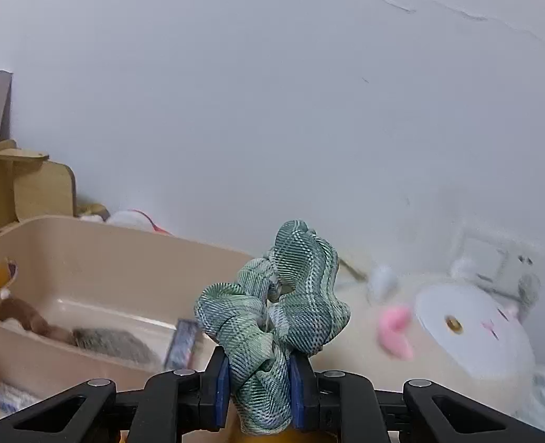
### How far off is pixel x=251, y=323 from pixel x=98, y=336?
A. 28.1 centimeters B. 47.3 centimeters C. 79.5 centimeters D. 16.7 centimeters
A

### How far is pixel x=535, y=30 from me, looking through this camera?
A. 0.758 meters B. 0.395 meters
B

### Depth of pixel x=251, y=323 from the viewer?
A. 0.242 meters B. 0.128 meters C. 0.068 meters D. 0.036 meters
B

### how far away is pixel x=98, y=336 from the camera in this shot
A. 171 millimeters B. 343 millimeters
B

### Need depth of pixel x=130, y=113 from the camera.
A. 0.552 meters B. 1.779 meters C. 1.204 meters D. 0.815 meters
A

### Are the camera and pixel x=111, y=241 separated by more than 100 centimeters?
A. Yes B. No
B

